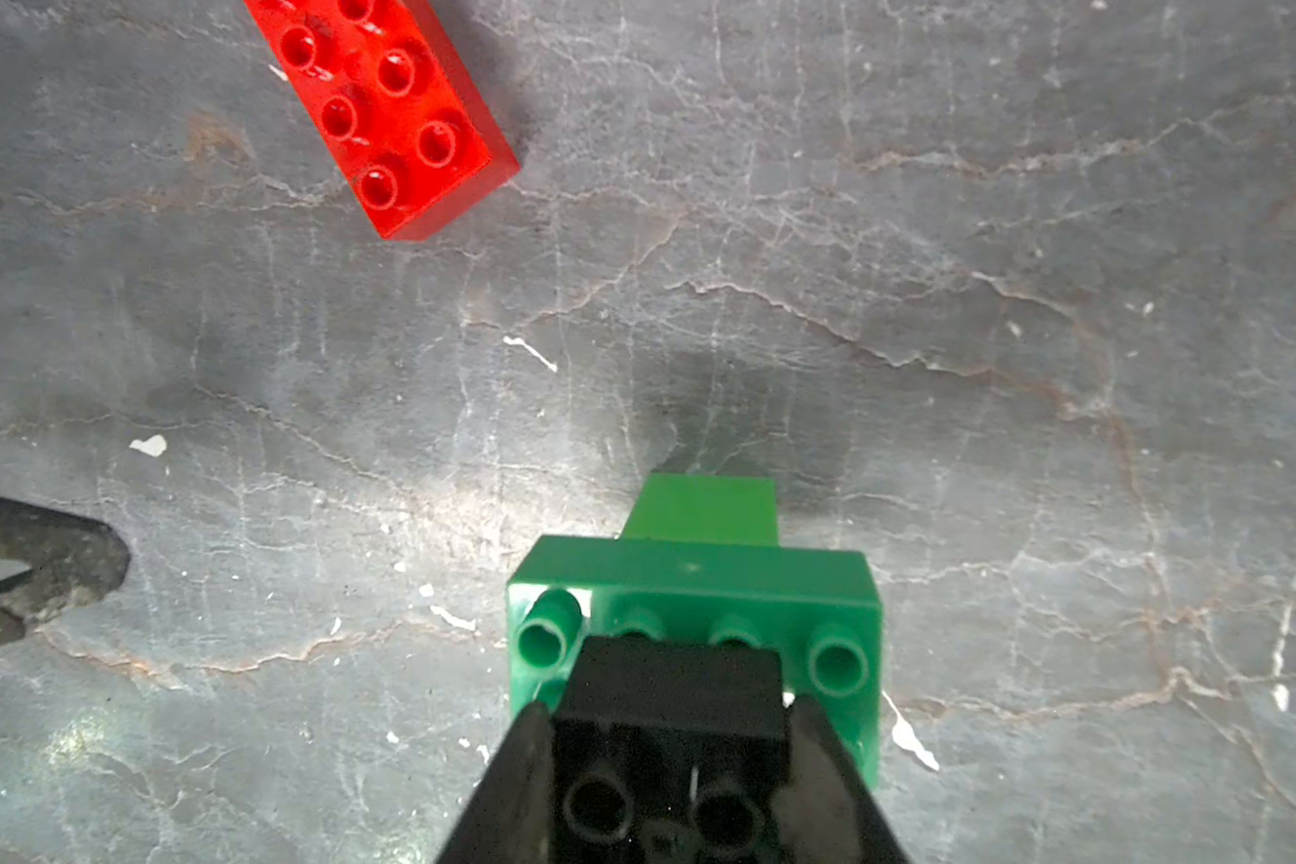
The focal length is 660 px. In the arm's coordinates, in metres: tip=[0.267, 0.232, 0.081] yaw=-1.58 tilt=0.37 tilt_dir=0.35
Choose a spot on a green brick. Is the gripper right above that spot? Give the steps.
Green brick: pixel (638, 584)
Going straight down, the gripper lands at: (671, 730)
Offset right in the image ≈ -0.009 m
Offset up in the image ≈ 0.013 m
Image right, in the arm's axes = (cos(yaw), sin(yaw)) = (cos(-1.58), sin(-1.58)) = (-0.009, -1.000)
Image up, in the arm's axes = (-sin(yaw), cos(yaw)) = (1.000, -0.009)
Move = offset right * image right + offset up * image up = -0.009 * (-0.009, -1.000) + 0.013 * (1.000, -0.009) = (0.013, 0.009) m
New position = tip + move = (0.267, 0.232) + (0.013, 0.009) = (0.280, 0.241) m
Length of the move = sqrt(0.013^2 + 0.009^2) = 0.016 m
Lined up (within 0.02 m)? 0.016 < 0.02, so yes
